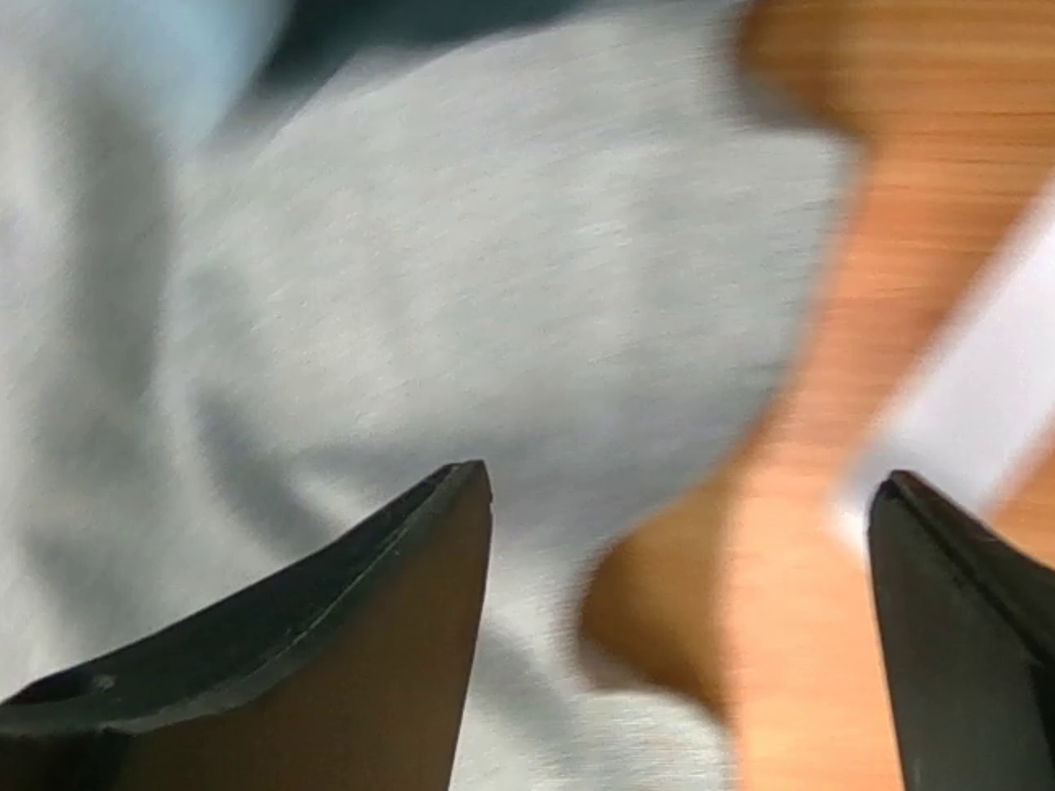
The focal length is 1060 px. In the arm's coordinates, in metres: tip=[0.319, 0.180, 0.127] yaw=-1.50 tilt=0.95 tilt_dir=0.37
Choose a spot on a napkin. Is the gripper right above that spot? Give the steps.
Napkin: at (457, 279)
Going straight down, the gripper lands at: (862, 445)
Offset right in the image ≈ -0.115 m
Offset up in the image ≈ 0.045 m
Image right, in the arm's axes = (cos(yaw), sin(yaw)) = (cos(-1.50), sin(-1.50)) = (0.071, -0.997)
Image up, in the arm's axes = (-sin(yaw), cos(yaw)) = (0.997, 0.071)
Move = offset right * image right + offset up * image up = -0.115 * (0.071, -0.997) + 0.045 * (0.997, 0.071) = (0.037, 0.118) m
New position = tip + move = (0.319, 0.180) + (0.037, 0.118) = (0.356, 0.298) m
Distance to move = sqrt(0.037^2 + 0.118^2) = 0.124 m
Lined up (within 0.02 m)? 0.124 >= 0.02, so no
